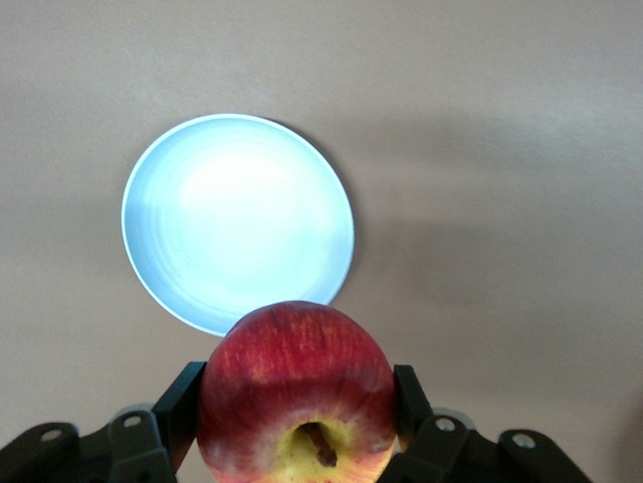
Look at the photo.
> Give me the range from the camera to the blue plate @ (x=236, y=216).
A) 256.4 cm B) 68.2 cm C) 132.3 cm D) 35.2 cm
D
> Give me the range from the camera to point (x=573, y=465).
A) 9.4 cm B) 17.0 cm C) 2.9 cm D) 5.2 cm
A
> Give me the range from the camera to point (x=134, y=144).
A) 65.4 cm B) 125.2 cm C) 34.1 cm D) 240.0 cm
C
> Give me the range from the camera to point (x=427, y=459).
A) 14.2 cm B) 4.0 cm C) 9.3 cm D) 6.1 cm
C
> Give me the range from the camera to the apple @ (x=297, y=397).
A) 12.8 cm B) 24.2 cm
A
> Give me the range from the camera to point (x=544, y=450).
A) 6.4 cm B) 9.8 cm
B
